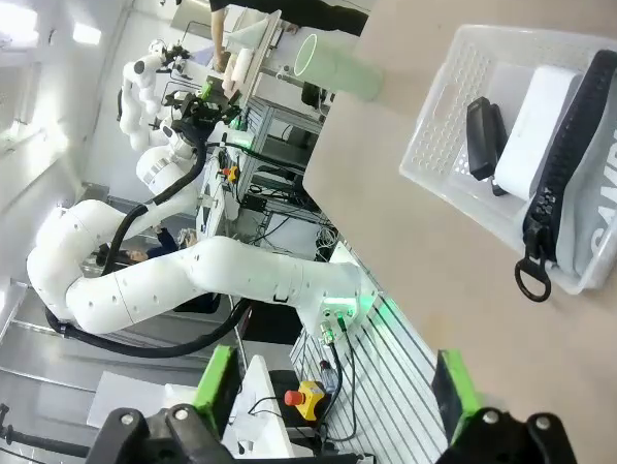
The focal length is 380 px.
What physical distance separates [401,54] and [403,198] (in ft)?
0.797

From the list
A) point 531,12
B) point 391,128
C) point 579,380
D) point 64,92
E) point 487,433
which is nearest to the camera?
point 487,433

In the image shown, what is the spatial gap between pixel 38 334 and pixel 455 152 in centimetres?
386.7

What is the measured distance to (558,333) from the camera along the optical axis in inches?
11.45

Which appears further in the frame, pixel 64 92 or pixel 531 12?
pixel 64 92

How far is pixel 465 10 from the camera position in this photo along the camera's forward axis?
0.431m

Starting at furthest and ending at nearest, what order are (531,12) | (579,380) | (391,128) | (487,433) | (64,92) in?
1. (64,92)
2. (391,128)
3. (531,12)
4. (579,380)
5. (487,433)

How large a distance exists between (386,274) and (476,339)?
0.175m

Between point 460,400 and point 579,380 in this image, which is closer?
point 460,400

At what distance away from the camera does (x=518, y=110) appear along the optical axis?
355 millimetres

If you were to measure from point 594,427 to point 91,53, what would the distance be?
165.80 inches

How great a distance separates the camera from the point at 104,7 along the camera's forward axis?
2876 mm

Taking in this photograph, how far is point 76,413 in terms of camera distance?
2476 mm

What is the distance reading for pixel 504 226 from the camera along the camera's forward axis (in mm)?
338

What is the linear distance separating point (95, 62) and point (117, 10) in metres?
0.570

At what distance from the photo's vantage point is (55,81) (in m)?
2.967

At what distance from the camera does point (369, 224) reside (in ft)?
1.867

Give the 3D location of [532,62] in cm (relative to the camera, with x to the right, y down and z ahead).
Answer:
(24.3, -18.6, 33.0)

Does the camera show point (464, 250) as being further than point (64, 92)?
No

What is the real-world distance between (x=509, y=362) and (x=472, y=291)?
9.1cm

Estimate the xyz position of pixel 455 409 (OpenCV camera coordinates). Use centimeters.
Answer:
(4.7, 5.6, 10.4)

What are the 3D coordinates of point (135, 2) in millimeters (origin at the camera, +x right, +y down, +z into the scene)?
(-1684, -2265, 2942)

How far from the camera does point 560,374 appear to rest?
0.279 m
